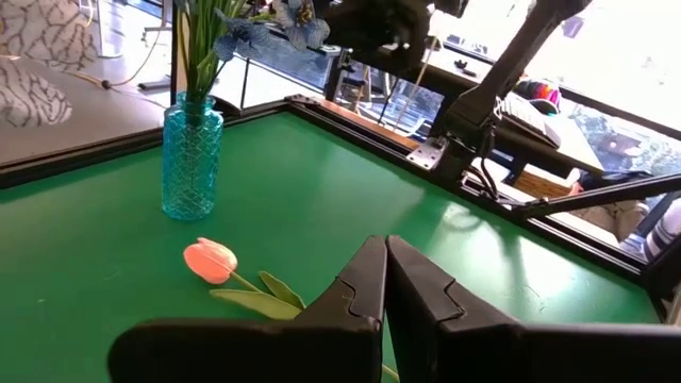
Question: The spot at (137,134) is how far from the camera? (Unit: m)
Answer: Around 0.471 meters.

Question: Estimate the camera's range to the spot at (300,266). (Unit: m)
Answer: I'd say 0.374 meters.

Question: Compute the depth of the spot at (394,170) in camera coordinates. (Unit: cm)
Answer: 65.8 centimeters, roughly.

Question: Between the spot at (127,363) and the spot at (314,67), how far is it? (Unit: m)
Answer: Somewhere around 3.679 meters.

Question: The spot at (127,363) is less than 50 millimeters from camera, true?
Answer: yes

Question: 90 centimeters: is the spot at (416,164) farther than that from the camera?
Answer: no

